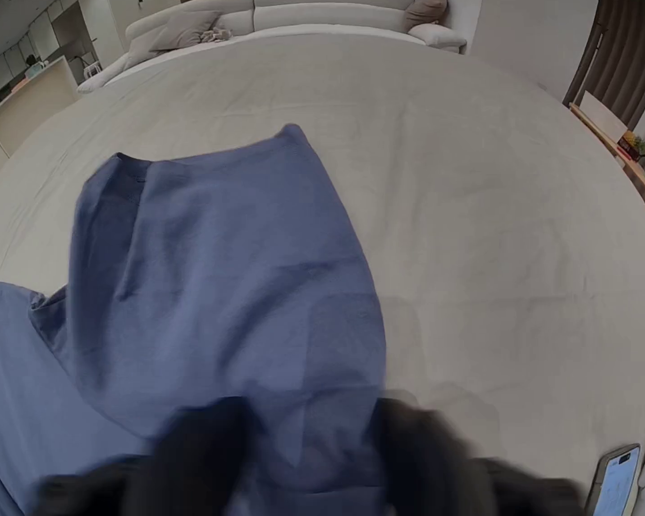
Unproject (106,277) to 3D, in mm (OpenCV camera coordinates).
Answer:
(-194, 11, 175)

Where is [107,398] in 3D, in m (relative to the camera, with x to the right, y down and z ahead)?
(-0.169, 0.104, 0.130)

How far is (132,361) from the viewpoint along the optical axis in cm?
14.4

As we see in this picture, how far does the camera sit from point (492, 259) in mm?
137

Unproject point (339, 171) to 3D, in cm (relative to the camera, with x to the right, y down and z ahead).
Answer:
(1.2, -5.9, 17.1)

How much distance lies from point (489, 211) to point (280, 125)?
7.11 inches

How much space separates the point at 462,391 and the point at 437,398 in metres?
0.014

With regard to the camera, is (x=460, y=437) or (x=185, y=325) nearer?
(x=460, y=437)

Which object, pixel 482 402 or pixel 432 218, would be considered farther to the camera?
pixel 432 218

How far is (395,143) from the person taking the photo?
19.3 centimetres

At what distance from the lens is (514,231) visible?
5.90 inches

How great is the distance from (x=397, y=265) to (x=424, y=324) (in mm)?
34

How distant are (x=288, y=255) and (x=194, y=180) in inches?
3.81

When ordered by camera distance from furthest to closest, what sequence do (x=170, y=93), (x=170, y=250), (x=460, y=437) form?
1. (x=170, y=93)
2. (x=170, y=250)
3. (x=460, y=437)

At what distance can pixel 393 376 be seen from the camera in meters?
0.114

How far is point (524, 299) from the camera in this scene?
12.3 cm

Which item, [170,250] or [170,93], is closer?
[170,250]

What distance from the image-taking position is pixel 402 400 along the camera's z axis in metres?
0.114

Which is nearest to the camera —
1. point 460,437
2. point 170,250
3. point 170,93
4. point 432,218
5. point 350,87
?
point 460,437

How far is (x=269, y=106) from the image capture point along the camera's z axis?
23.0 centimetres

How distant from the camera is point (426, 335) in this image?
0.113 meters

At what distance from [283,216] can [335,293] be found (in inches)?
2.81

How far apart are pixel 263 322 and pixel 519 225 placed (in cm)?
19.7
